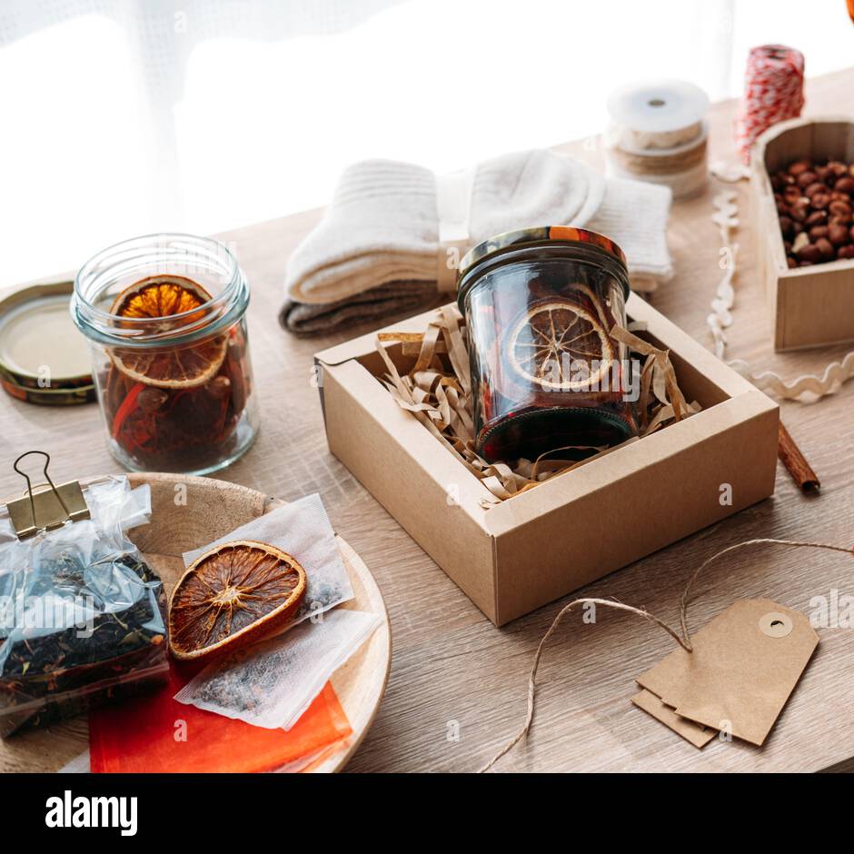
* **deeper object, the cardboard gift box vs the white wavy ribbon located at <835, 369>:** white wavy ribbon
* **the folded white sock located at <500, 201> camera depth (mm):** 1091
* **the point at <538, 659> depth estimate (mm):** 873
